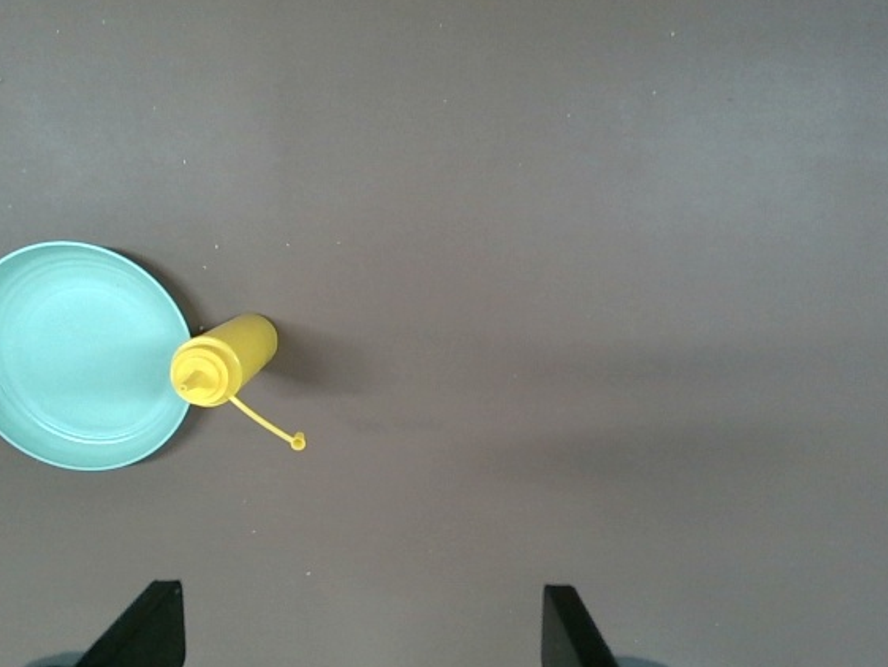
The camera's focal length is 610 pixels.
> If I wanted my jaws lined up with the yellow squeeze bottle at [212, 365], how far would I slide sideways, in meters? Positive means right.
-0.112
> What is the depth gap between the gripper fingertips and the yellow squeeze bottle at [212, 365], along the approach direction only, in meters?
0.234
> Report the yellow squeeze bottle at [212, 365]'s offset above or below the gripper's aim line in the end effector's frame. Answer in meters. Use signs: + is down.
-0.039
